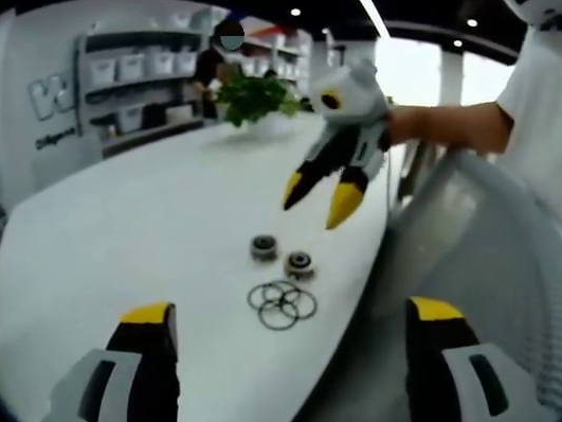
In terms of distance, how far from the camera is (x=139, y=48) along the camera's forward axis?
5.578ft

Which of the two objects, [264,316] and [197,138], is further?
[197,138]

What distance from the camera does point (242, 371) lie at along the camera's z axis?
6.82 inches

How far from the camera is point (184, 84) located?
2399 mm

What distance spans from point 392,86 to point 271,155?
4.752 m

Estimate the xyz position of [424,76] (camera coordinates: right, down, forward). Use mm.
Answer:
(3081, -2832, 3458)

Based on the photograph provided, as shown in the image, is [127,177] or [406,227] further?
[127,177]

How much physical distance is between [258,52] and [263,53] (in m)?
0.091

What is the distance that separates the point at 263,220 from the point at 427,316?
34.3 cm

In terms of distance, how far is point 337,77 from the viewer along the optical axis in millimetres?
206

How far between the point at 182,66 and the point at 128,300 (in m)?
2.469

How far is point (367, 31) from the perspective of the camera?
3.650m

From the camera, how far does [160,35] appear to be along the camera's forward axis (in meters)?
1.587

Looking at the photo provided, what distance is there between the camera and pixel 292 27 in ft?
11.568

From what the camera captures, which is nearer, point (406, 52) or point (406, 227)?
point (406, 227)

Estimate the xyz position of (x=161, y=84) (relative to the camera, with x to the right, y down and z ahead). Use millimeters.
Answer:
(-1469, -1512, 2140)

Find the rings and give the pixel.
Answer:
(281, 304)

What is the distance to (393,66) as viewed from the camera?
3746 millimetres
